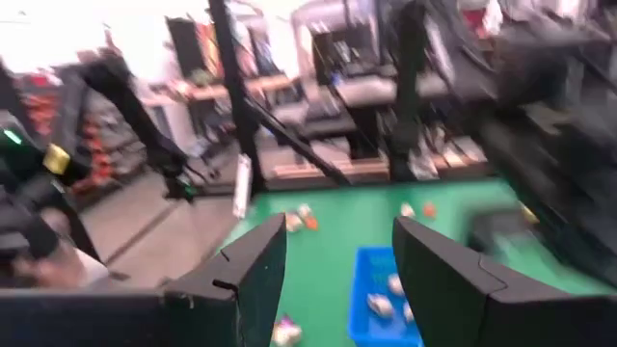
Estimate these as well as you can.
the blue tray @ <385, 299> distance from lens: 15.4 inches
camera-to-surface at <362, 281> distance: 16.0 inches
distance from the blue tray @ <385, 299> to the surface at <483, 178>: 16.9 inches
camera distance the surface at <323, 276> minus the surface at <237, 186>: -9.5 inches
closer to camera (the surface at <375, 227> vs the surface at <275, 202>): the surface at <375, 227>
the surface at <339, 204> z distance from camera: 26.1 inches
